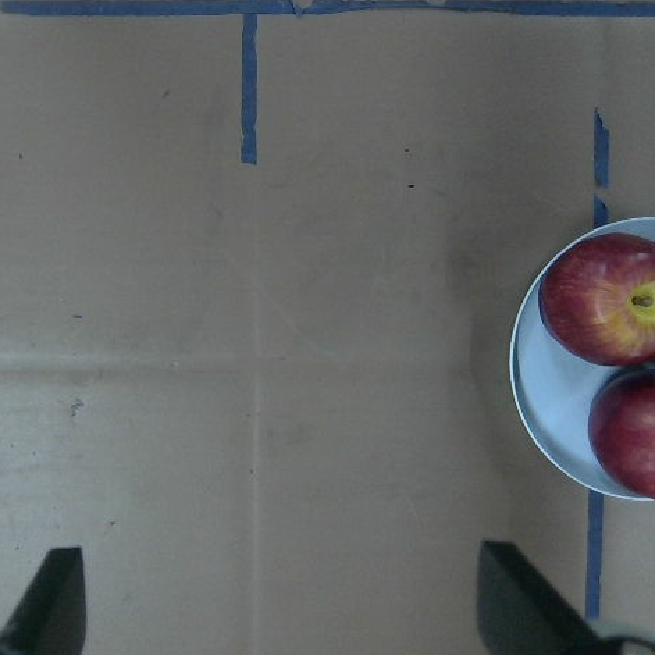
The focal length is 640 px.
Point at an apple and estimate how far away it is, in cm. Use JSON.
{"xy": [605, 292], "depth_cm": 35.9}
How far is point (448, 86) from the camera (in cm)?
42.4
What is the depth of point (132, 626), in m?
0.433
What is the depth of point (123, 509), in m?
0.430
